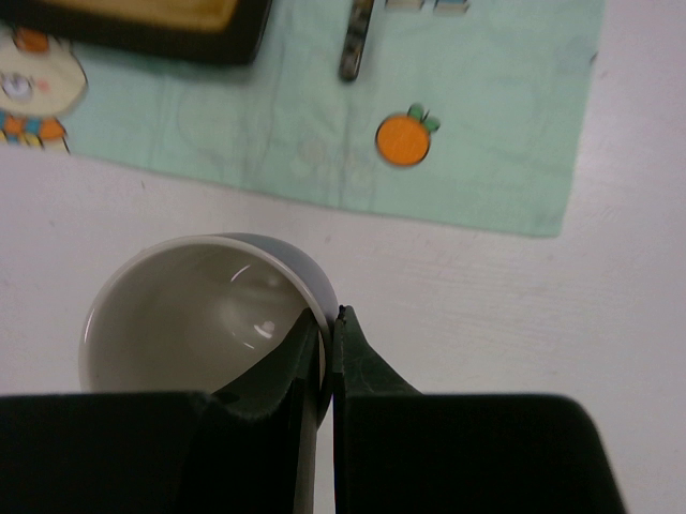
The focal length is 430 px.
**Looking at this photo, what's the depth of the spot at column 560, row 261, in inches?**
about 10.8 inches

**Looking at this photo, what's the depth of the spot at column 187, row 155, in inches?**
about 11.2 inches

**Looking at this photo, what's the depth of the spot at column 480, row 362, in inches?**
about 11.1 inches

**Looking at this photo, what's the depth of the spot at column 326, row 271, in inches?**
about 11.2 inches

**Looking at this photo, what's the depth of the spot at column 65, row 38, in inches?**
about 10.6 inches

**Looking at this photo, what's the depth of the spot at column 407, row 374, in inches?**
about 11.2 inches

